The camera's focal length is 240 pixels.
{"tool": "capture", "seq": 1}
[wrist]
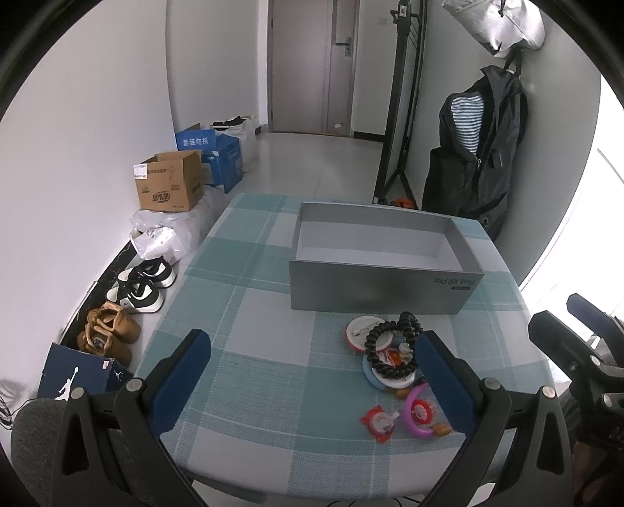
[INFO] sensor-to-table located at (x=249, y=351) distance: 193 millimetres.
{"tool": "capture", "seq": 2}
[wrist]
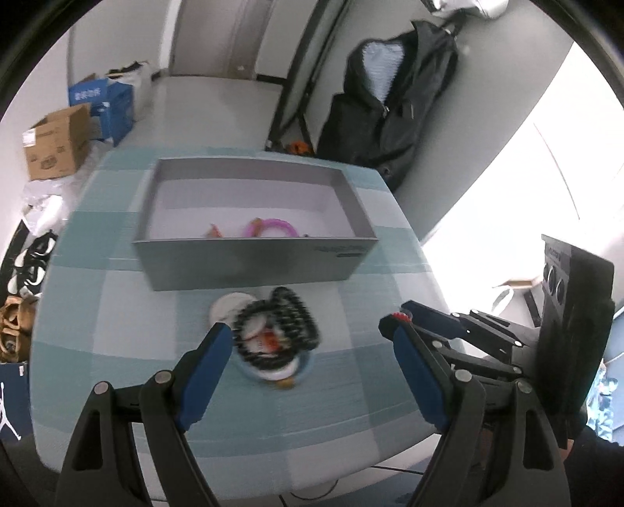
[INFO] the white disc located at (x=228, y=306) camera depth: 170 millimetres.
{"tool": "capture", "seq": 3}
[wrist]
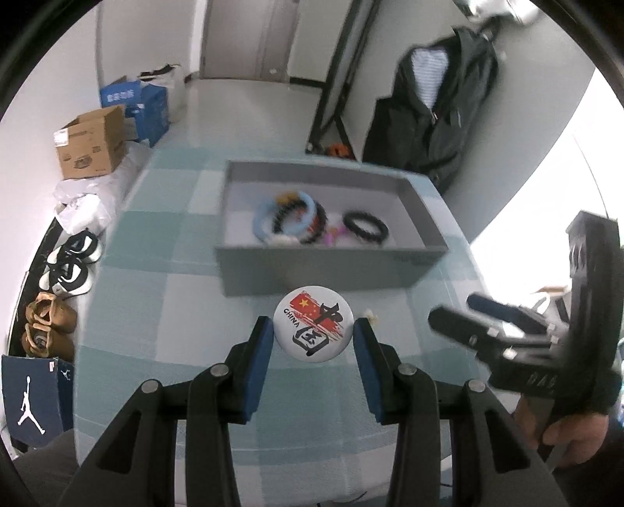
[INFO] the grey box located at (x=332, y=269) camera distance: 171 millimetres.
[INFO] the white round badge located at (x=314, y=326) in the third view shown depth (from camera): 120 millimetres.
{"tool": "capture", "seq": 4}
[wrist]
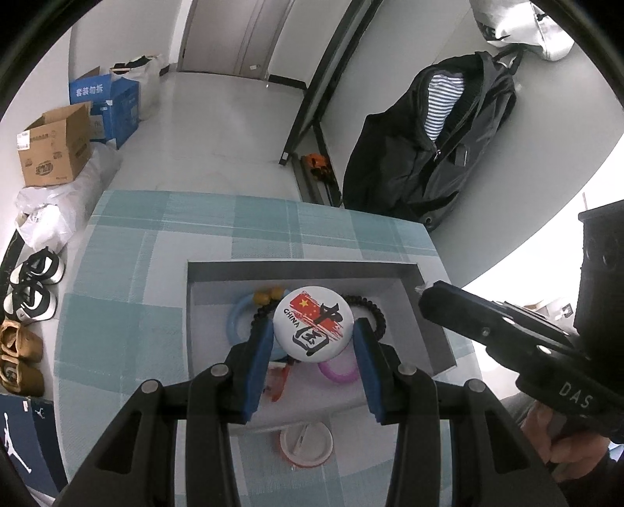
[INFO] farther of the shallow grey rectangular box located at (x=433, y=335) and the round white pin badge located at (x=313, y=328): The shallow grey rectangular box.
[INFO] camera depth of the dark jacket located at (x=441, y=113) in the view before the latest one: 328 millimetres.
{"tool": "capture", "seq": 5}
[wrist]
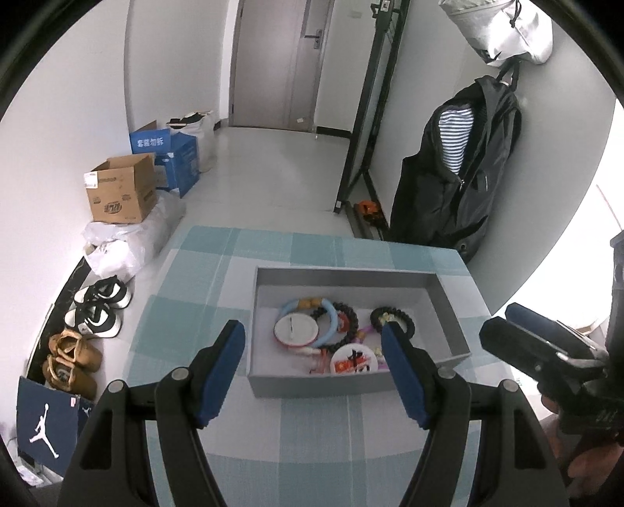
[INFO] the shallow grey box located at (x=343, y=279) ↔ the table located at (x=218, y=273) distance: 145 millimetres.
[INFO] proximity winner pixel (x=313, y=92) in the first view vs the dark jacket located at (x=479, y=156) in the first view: The dark jacket located at (x=479, y=156) in the first view.
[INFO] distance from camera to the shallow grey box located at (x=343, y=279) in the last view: 222 millimetres.
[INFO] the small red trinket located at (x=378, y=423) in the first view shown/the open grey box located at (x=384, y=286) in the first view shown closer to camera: The small red trinket.
